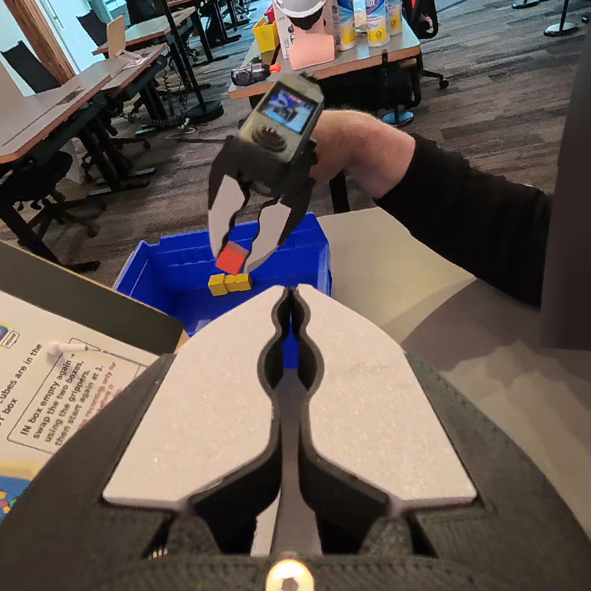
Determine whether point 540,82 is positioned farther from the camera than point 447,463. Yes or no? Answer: Yes
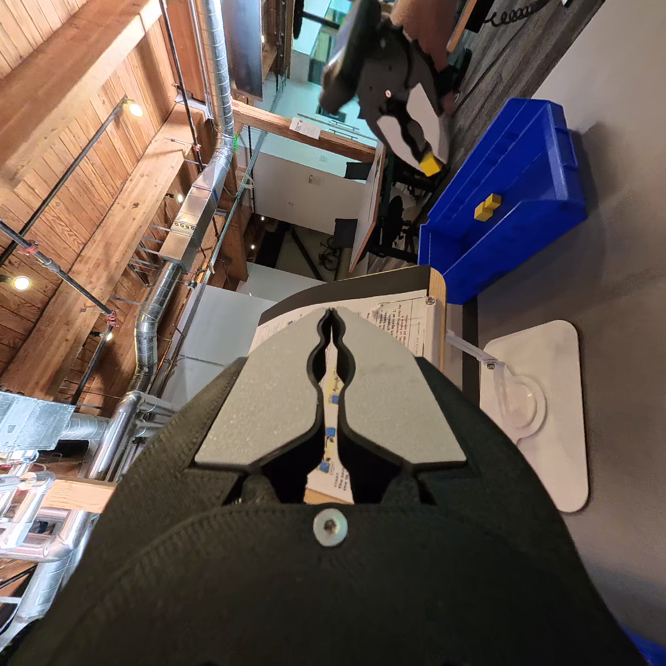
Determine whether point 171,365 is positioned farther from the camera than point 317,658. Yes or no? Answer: Yes
